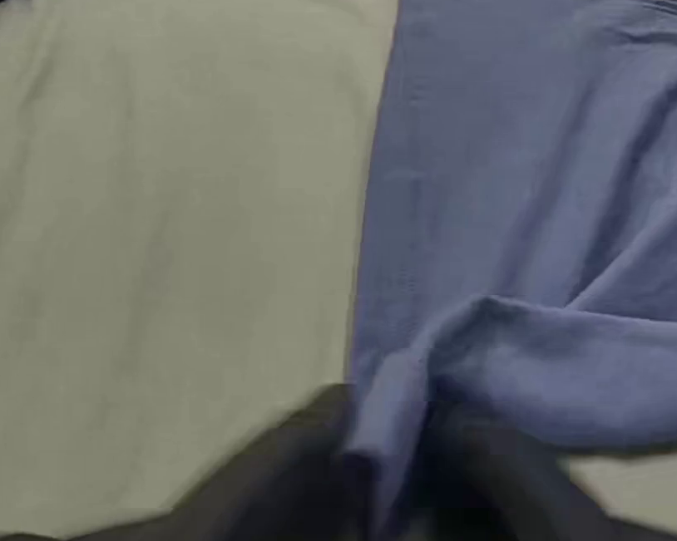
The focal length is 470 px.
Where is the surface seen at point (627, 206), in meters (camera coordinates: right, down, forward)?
(0.116, -0.022, 0.165)

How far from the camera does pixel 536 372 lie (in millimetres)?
123

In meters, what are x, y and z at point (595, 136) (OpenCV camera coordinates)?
(0.119, -0.059, 0.190)

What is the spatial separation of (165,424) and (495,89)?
0.742ft

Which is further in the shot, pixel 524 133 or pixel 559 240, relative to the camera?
pixel 524 133

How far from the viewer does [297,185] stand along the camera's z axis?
8.18 inches

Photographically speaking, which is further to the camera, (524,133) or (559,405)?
(524,133)

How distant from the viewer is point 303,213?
19.6 centimetres

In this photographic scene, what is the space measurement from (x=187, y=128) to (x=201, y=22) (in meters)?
0.17

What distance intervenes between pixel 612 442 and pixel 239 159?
0.637 feet

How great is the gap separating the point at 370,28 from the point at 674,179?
240 millimetres

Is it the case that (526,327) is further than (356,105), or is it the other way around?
(356,105)

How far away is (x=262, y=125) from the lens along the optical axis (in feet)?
0.78

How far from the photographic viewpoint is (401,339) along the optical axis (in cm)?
15.3

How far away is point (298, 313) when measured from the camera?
165 millimetres

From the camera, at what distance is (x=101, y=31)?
1.190 feet

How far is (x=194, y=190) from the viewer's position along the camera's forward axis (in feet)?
0.69

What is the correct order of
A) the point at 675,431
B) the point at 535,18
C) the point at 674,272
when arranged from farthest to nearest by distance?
1. the point at 535,18
2. the point at 674,272
3. the point at 675,431

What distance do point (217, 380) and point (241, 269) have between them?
1.81 inches

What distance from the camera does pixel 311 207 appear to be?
0.20 metres

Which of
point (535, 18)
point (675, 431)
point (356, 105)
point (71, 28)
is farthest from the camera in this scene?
point (71, 28)

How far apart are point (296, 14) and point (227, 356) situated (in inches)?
11.84

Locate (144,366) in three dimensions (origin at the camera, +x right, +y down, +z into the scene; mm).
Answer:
(-66, 34, 154)
